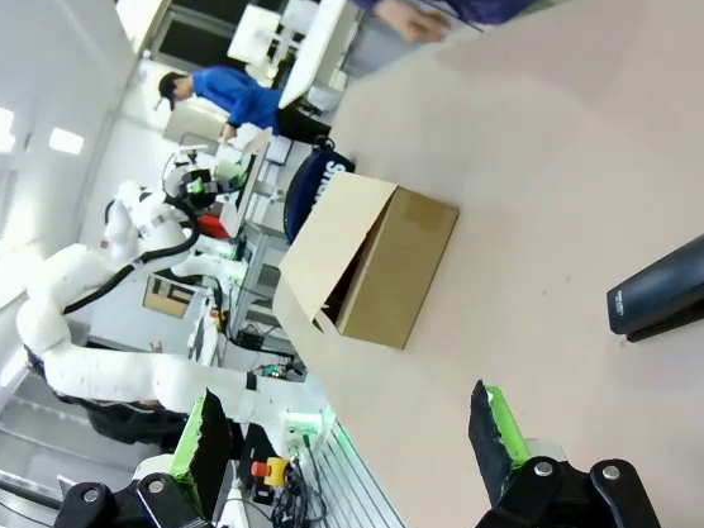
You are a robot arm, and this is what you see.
Next, the distance between the box @ <379, 258> and the surface at <81, 176>. -> about 5.41 metres
Next, the distance between the surface at <84, 434> and the surface at <662, 160>. -> about 4.52 metres
Next, the distance between the surface at <112, 134> and the surface at <353, 357>. -> about 5.94 metres
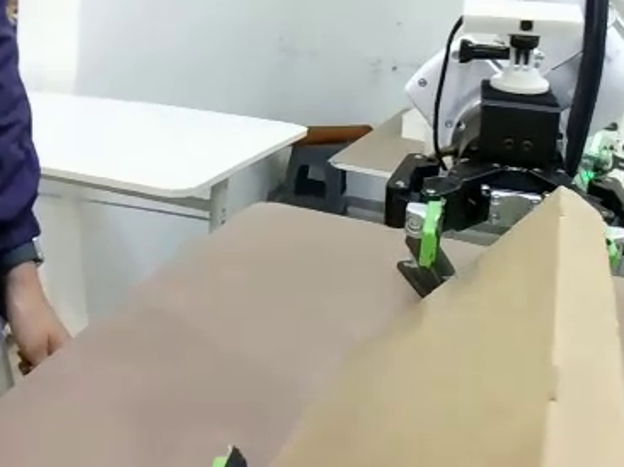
Next, the distance between the surface at <382, 253> and the surface at <263, 79>. -> about 2.41 metres
Next, the distance between the surface at <254, 5> and the surface at <89, 113>. -> about 1.57 metres
Next, the distance between the surface at <258, 33> and the surface at <147, 172>. -> about 2.02 metres
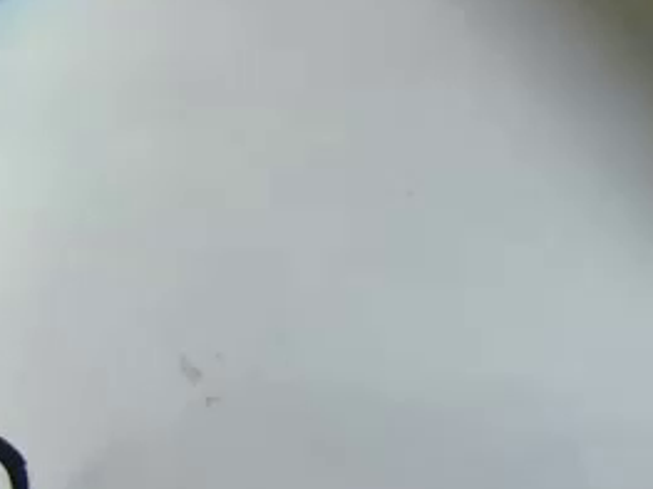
Next, the distance between the surface at <639, 405> and the surface at <460, 16>. -> about 0.13 metres
Next, the distance between the surface at <463, 8> and the surface at <636, 140>. -> about 0.07 metres
Next, the distance between the surface at <296, 219> and the surface at <83, 130>. -> about 0.10 metres
